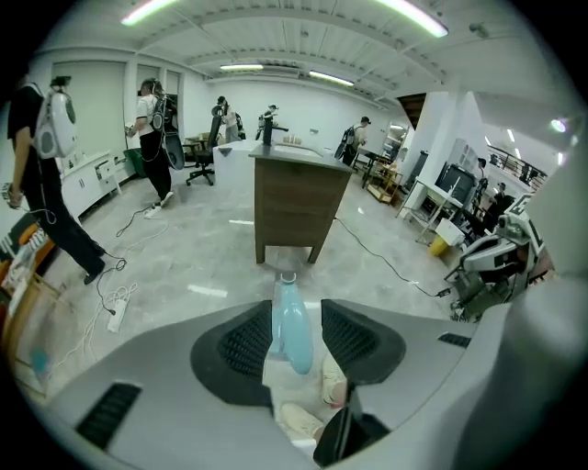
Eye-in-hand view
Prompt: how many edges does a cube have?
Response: a cube has 12 edges.

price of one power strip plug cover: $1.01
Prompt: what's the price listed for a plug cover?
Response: it's listed at $1.01.

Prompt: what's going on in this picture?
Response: it's a wide fisheye view of a bright white workspace where a few people wearing backpack-like gear stand around, with a light blue object between the dark gripper fingers up front.

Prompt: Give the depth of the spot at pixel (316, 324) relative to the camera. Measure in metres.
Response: The camera is 0.74m from the spot at pixel (316, 324).

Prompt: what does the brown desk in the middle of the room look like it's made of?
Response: it looks like it's made of wood, or something with a wood finish.

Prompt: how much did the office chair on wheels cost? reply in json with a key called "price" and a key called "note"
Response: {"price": null, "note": "can't tell the price from a photo"}

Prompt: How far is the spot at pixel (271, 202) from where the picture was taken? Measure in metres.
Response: Looks like 0.69m.

